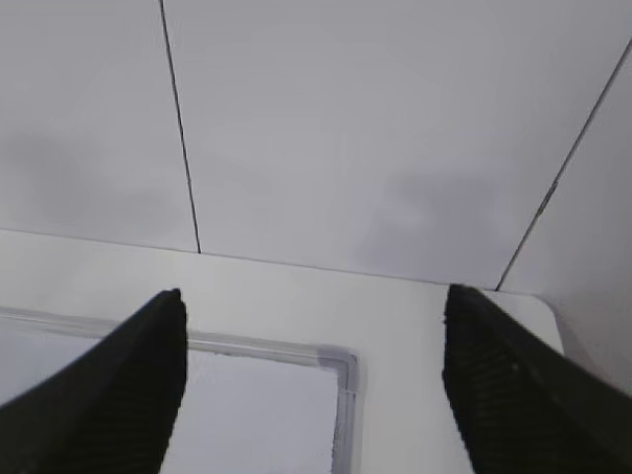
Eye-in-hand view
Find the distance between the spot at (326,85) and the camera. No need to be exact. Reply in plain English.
The camera's distance to the spot at (326,85) comes out to 0.48 m.
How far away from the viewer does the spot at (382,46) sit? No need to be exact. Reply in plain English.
The scene depth at the spot at (382,46) is 0.44 m.
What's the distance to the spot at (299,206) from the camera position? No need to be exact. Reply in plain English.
The distance from the camera to the spot at (299,206) is 0.60 m.
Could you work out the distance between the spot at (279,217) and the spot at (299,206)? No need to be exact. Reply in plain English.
A string stretched from the spot at (279,217) to the spot at (299,206) would measure 0.03 m.
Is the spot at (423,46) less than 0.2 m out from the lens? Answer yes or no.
No.
